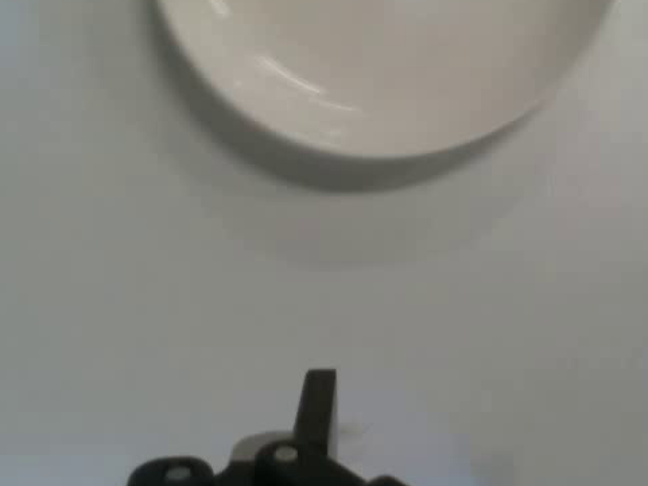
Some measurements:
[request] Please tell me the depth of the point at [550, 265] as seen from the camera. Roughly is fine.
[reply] about 13 inches
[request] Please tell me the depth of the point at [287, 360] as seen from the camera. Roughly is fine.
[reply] about 13 inches
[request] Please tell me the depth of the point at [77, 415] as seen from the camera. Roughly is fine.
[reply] about 13 inches
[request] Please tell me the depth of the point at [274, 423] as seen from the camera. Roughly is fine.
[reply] about 13 inches
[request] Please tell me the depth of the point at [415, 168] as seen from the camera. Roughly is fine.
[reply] about 13 inches
